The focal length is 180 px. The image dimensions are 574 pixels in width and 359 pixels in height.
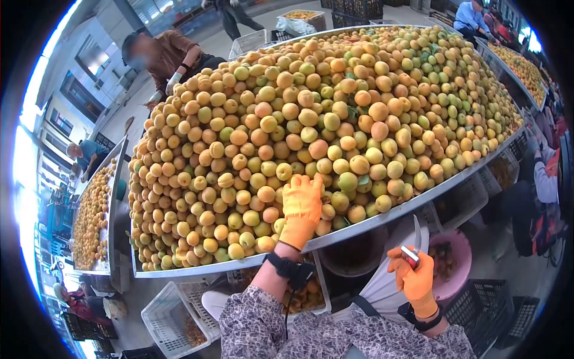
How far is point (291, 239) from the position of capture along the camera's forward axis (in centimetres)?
33.6

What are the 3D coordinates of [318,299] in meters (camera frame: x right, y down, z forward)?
(0.092, 0.445, 0.572)

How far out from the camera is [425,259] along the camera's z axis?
0.221 metres

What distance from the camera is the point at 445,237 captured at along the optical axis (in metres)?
0.614

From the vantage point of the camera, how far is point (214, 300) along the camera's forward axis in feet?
1.426

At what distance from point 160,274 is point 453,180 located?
0.976 metres

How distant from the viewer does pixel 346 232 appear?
1.355ft

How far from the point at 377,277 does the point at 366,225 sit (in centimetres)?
17.4

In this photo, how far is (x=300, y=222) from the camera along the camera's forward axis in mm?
348

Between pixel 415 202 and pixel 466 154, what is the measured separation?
269mm

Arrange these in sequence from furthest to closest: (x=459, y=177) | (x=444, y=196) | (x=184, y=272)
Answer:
(x=444, y=196)
(x=184, y=272)
(x=459, y=177)

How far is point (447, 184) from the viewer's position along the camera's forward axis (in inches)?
14.44

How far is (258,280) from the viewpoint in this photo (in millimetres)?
310

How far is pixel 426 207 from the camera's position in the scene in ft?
1.911

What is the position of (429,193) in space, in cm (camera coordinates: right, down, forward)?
(35.2, 3.8, 38.1)

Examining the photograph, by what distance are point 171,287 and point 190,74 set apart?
1.256 m

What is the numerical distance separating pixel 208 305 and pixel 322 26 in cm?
242.6

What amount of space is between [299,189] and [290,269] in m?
0.166

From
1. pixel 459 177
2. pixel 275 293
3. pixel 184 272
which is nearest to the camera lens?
pixel 275 293

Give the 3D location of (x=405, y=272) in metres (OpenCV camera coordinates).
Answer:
(0.176, 0.148, 0.223)

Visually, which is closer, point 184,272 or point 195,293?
point 184,272

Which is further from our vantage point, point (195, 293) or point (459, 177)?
point (195, 293)
